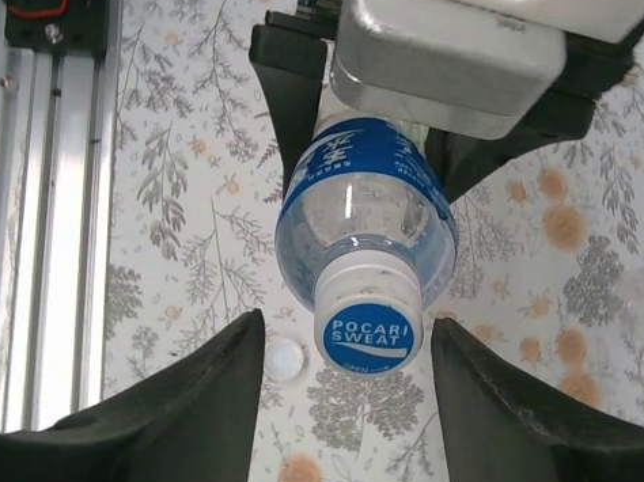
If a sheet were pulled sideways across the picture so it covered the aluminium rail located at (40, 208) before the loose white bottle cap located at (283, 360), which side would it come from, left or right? Left
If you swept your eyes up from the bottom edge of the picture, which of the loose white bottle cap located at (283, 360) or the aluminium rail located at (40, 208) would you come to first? The loose white bottle cap
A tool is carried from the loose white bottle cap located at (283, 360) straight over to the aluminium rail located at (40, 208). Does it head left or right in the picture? Left
